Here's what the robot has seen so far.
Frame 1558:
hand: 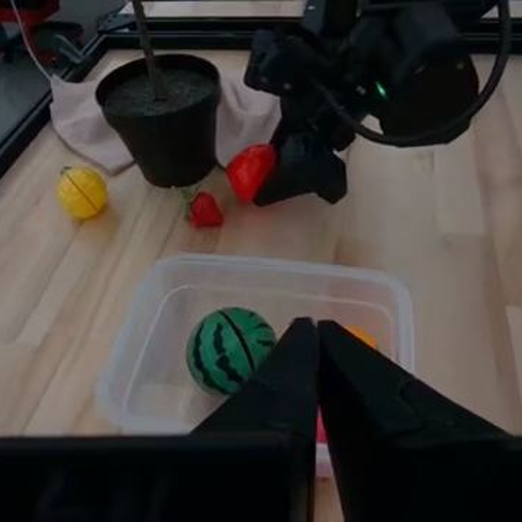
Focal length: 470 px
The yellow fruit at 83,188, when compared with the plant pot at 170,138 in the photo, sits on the left.
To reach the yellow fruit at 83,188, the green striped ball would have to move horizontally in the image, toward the left.
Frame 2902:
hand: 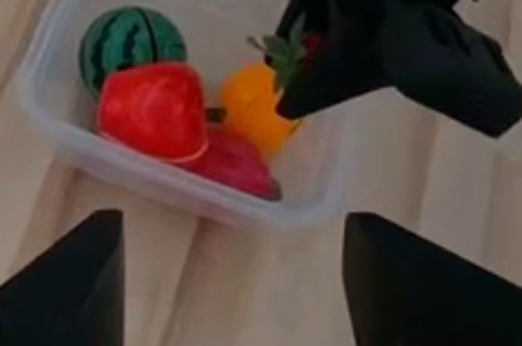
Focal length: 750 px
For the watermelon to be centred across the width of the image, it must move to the right.
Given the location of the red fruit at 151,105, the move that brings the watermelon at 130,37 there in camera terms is 1.2 centimeters right, 3.8 centimeters down and 3.6 centimeters back.
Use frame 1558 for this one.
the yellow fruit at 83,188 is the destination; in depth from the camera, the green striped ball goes farther
